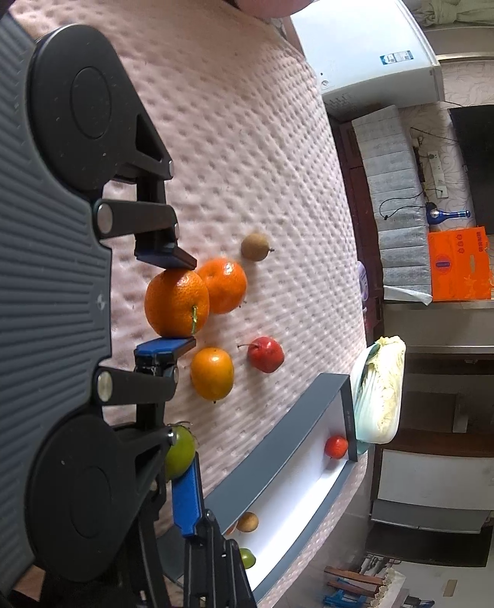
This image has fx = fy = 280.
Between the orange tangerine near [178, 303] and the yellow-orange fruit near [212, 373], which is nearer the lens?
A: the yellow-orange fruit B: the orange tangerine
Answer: B: the orange tangerine
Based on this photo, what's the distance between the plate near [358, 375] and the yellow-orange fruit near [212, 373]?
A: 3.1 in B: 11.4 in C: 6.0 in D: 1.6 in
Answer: B: 11.4 in
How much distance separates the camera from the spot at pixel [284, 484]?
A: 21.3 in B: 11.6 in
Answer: B: 11.6 in
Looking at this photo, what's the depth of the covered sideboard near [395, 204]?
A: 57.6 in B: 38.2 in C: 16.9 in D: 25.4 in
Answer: A: 57.6 in
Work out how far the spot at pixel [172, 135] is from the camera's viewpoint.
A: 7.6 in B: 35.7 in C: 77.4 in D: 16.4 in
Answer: A: 7.6 in
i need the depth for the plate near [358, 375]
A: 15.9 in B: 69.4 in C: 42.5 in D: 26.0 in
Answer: A: 15.9 in
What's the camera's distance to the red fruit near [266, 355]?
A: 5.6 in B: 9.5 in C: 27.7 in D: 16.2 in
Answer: B: 9.5 in
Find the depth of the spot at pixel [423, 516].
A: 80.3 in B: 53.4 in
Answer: A: 80.3 in
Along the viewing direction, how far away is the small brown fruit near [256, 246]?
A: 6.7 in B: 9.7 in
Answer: B: 9.7 in
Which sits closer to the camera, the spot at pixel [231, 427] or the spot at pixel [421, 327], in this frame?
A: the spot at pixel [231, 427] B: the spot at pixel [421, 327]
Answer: A: the spot at pixel [231, 427]
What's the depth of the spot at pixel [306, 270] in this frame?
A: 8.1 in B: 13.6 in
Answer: B: 13.6 in
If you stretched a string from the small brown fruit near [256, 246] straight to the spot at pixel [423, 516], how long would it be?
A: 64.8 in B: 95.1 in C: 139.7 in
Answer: C: 139.7 in
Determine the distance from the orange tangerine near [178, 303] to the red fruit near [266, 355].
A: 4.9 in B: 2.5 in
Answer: A: 4.9 in
